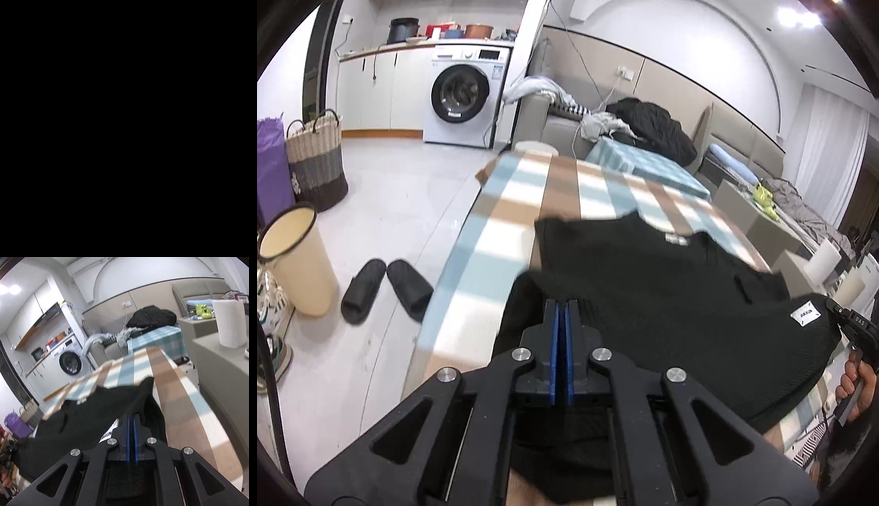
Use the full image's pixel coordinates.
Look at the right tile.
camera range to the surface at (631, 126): 1.74 m
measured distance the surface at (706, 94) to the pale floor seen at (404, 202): 3.35 m
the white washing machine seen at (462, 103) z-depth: 1.72 m
